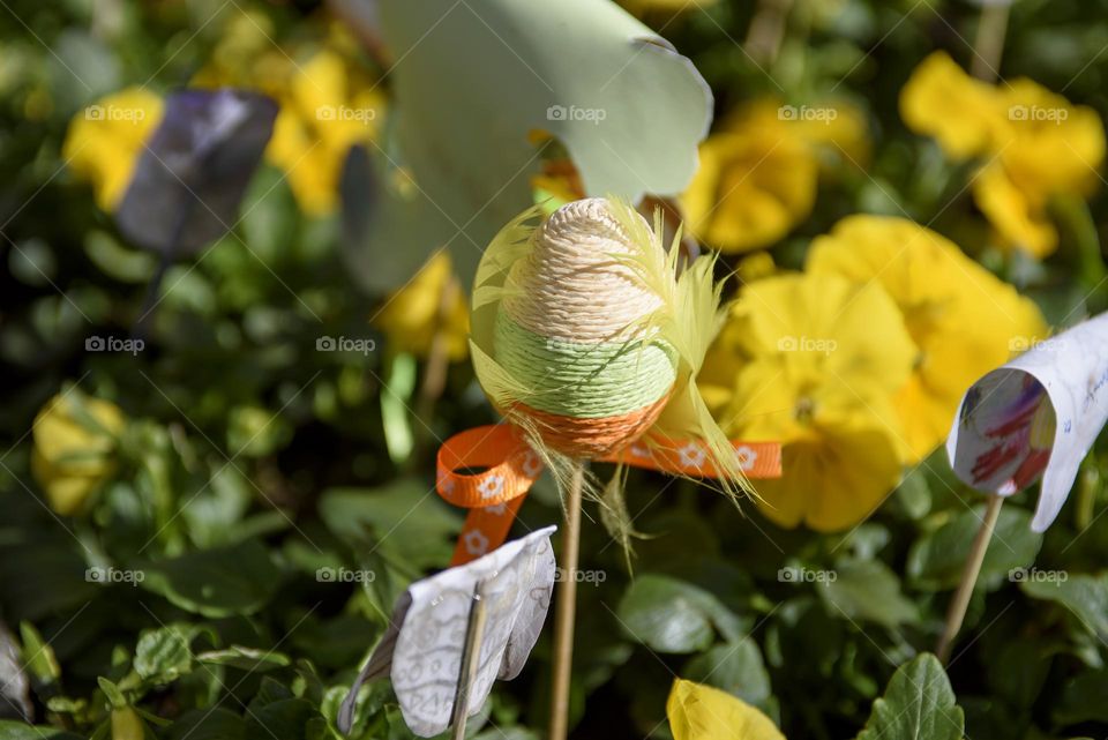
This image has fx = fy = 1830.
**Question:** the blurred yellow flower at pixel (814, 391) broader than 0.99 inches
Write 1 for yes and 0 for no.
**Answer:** 1

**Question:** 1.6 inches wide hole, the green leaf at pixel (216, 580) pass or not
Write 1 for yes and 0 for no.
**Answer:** 1

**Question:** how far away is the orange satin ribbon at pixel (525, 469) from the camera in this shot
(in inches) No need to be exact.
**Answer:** 16

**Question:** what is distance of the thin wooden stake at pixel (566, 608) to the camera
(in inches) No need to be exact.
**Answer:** 17

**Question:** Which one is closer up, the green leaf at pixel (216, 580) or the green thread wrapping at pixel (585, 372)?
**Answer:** green thread wrapping

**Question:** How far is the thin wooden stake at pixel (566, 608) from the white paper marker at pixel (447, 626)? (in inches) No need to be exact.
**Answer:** 3

